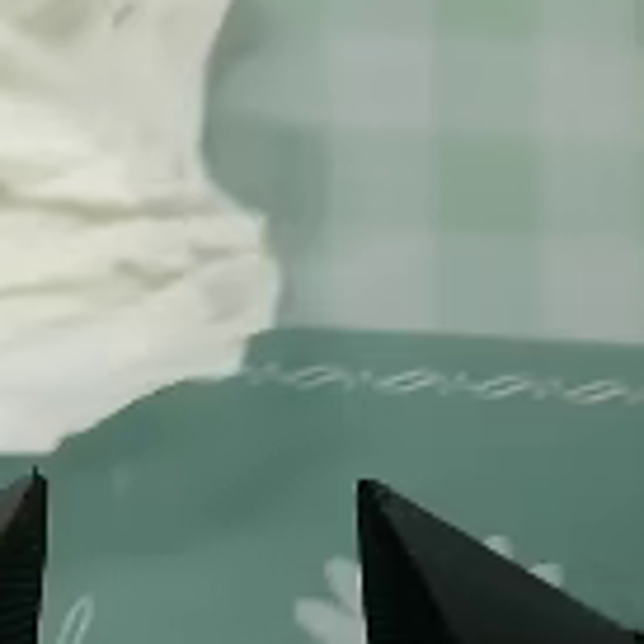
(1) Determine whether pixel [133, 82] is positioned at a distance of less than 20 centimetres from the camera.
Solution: no
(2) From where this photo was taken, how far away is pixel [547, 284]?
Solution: 42.7 centimetres
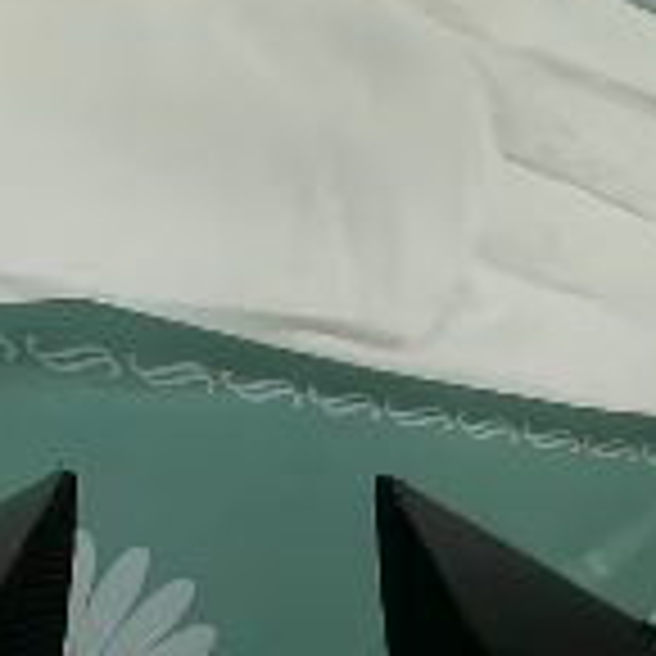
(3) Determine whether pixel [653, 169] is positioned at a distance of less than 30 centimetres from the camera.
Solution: no
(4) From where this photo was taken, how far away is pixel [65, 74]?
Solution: 32.3 centimetres
